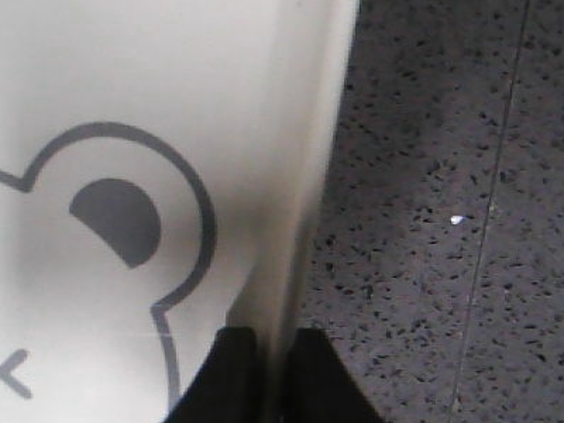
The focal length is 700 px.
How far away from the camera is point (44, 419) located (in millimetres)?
139

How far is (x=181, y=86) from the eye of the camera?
0.126 metres

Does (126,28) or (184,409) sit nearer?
(184,409)

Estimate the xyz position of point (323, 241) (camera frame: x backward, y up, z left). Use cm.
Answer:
(-23.3, -1.0, -1.4)

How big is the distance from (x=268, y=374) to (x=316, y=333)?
10mm

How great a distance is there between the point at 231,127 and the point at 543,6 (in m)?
0.147

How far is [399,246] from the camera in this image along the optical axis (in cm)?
23.1

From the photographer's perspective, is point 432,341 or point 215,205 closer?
point 215,205

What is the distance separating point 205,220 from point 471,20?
14.2cm

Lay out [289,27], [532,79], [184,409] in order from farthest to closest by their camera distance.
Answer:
[532,79] → [289,27] → [184,409]

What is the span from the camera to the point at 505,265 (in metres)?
0.228

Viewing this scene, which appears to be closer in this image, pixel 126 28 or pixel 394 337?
pixel 126 28

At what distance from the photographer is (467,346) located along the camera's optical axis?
0.750 feet

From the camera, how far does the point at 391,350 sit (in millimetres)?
231

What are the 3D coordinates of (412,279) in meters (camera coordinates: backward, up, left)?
(-0.231, -0.022, -0.043)

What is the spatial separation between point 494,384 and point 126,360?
13.8cm

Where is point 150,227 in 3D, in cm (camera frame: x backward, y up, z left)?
(-12.9, -0.3, 2.4)

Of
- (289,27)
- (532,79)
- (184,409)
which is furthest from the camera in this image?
(532,79)

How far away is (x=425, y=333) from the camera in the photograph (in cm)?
23.0

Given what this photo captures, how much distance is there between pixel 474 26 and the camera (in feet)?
0.752

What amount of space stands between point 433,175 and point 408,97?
0.027 meters

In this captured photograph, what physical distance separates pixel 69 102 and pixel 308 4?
1.83 inches

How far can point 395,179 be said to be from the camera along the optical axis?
231 mm
